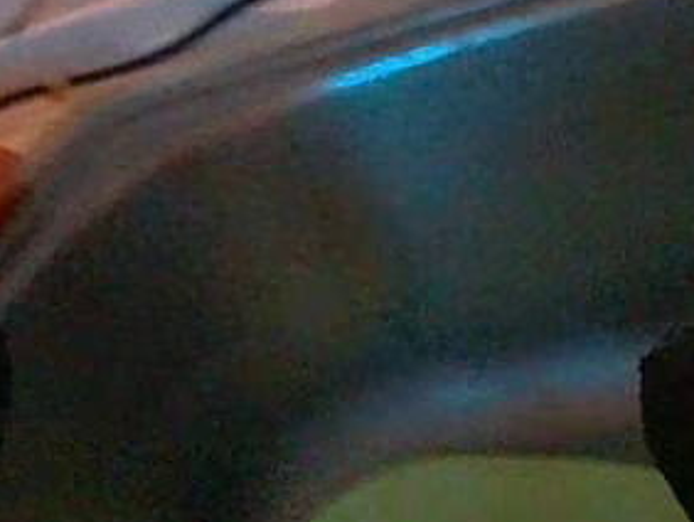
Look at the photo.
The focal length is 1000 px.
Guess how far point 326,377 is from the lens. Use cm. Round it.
Estimated at 41 cm.
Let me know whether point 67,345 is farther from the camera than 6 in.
Yep
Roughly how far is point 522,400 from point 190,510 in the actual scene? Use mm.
I'd say 140 mm.
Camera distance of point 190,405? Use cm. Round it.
Roughly 37 cm.
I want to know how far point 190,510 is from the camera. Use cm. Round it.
Looks like 36 cm.
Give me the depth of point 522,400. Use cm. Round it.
Somewhere near 40 cm.
